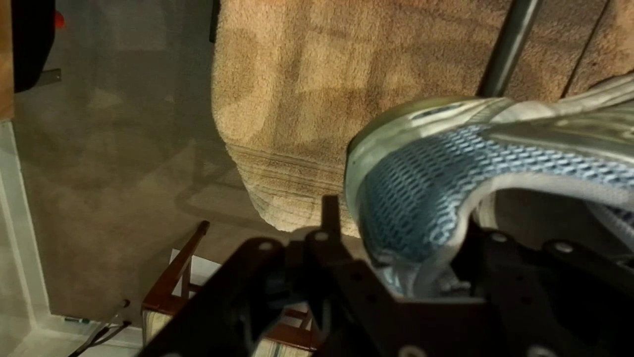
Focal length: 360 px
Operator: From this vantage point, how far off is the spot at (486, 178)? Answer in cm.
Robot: 12.8 cm
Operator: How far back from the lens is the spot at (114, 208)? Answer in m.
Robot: 1.348 m
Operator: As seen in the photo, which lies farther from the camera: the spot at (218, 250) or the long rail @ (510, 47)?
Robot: the spot at (218, 250)
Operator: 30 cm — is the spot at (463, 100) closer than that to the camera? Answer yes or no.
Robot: yes
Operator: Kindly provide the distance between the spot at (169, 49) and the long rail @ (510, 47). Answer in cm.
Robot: 107.5 cm
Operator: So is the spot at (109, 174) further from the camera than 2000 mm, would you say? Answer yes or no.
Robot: no
